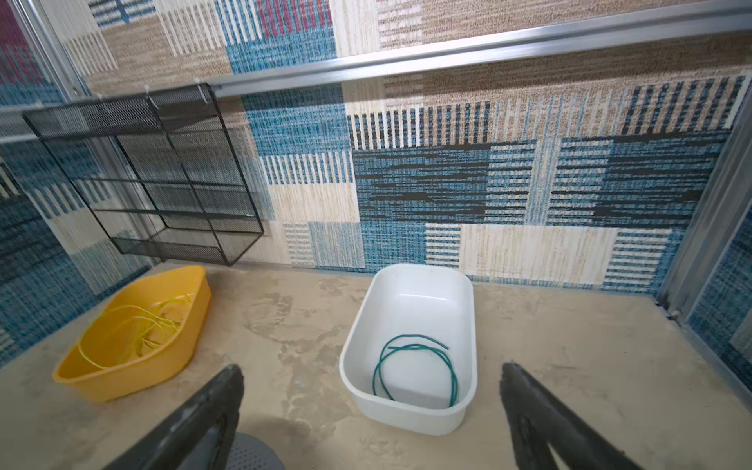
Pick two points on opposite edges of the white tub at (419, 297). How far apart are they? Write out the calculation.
Actual size ≈ 24.5 cm
Edge pixels: (394, 426), (436, 267)
Apparent size = sqrt((436 - 394)^2 + (426 - 267)^2) = 164 px
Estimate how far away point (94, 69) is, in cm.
57.6
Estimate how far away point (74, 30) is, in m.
0.543
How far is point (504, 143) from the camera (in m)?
0.444
